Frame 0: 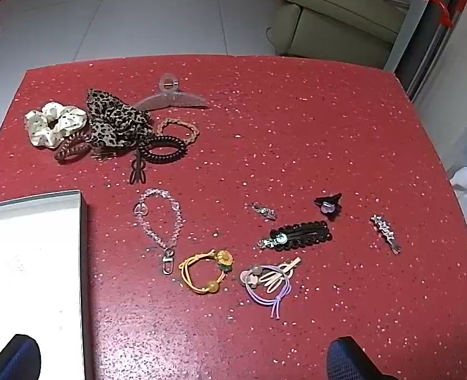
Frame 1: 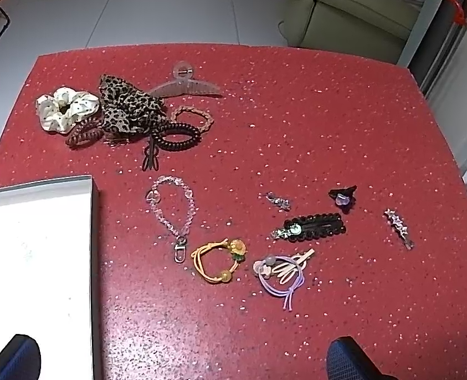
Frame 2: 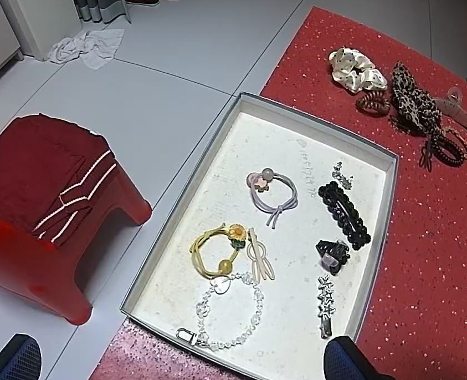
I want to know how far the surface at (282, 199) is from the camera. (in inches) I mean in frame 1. 16.8in
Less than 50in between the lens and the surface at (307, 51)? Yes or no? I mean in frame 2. yes
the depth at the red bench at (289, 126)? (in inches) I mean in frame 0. 20.8in
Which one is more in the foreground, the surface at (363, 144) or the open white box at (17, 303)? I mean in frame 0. the open white box at (17, 303)
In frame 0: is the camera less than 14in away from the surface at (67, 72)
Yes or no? no
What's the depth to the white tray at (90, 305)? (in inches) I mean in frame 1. 11.8in
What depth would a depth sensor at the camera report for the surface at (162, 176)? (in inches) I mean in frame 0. 17.6in
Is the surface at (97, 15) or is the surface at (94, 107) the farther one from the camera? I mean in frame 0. the surface at (97, 15)
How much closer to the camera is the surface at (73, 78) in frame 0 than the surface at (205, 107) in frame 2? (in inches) 25.2in
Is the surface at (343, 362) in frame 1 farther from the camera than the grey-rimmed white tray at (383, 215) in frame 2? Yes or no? no
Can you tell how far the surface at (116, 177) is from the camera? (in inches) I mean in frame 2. 27.9in
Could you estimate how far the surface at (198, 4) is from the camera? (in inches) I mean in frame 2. 61.0in
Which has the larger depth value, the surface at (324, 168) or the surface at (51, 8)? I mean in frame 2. the surface at (51, 8)
